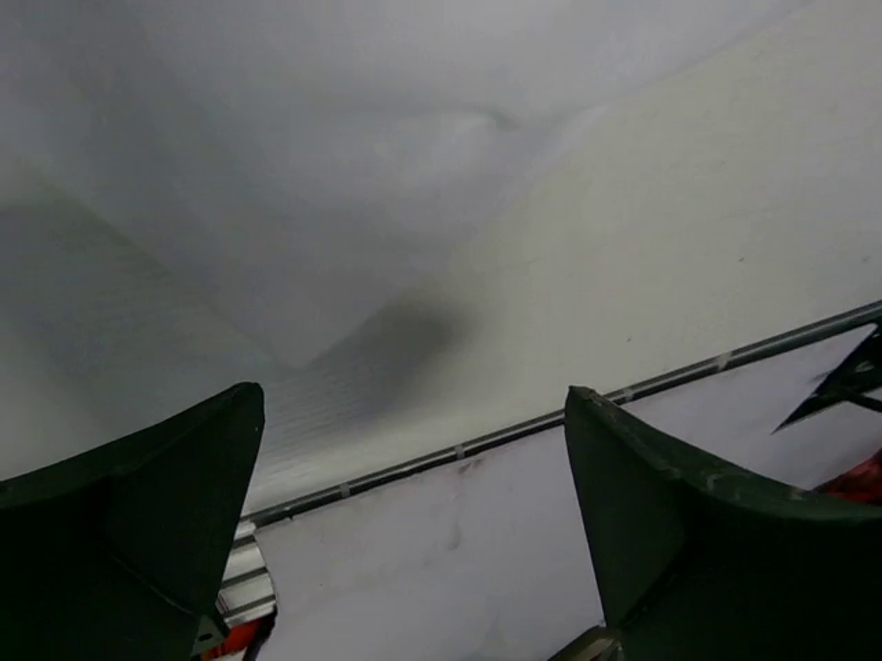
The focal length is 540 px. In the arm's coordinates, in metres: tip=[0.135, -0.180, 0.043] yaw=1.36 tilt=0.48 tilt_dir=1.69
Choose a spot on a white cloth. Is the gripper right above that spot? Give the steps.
White cloth: at (276, 179)
Going straight down, the gripper lands at: (369, 327)
Gap right in the image: about -0.019 m
Gap up in the image: about 0.055 m
Image right, in the arm's axes = (cos(yaw), sin(yaw)) = (cos(1.36), sin(1.36)) = (0.209, 0.978)
Image up, in the arm's axes = (-sin(yaw), cos(yaw)) = (-0.978, 0.209)
Move = gap right * image right + gap up * image up = -0.019 * (0.209, 0.978) + 0.055 * (-0.978, 0.209) = (-0.058, -0.007) m
New position = tip + move = (0.135, -0.180) + (-0.058, -0.007) = (0.077, -0.187) m
Length of the move = sqrt((-0.058)^2 + (-0.007)^2) = 0.058 m
Lined up (within 0.02 m)? 0.058 >= 0.02, so no
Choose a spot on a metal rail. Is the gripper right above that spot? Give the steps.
Metal rail: at (547, 422)
Going straight down, the gripper lands at: (369, 327)
Gap right in the image: about 0.082 m
Gap up in the image: about -0.090 m
Image right, in the arm's axes = (cos(yaw), sin(yaw)) = (cos(1.36), sin(1.36)) = (0.209, 0.978)
Image up, in the arm's axes = (-sin(yaw), cos(yaw)) = (-0.978, 0.209)
Move = gap right * image right + gap up * image up = 0.082 * (0.209, 0.978) + (-0.090) * (-0.978, 0.209) = (0.105, 0.061) m
New position = tip + move = (0.135, -0.180) + (0.105, 0.061) = (0.240, -0.119) m
Length of the move = sqrt(0.105^2 + 0.061^2) = 0.121 m
Lined up (within 0.02 m)? 0.121 >= 0.02, so no
